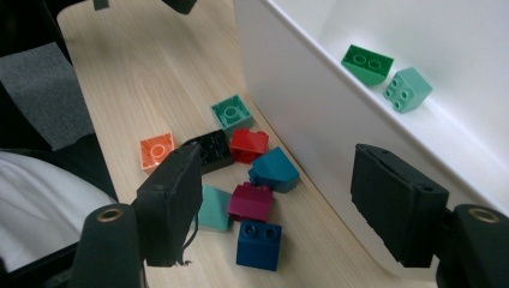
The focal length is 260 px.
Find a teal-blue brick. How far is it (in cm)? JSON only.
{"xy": [274, 168], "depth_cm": 21.8}
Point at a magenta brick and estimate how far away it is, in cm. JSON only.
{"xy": [251, 201], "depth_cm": 20.6}
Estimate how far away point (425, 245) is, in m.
0.07
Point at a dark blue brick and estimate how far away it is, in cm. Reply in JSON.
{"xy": [258, 244], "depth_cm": 19.2}
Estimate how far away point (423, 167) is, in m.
0.10
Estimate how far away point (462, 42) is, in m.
0.23
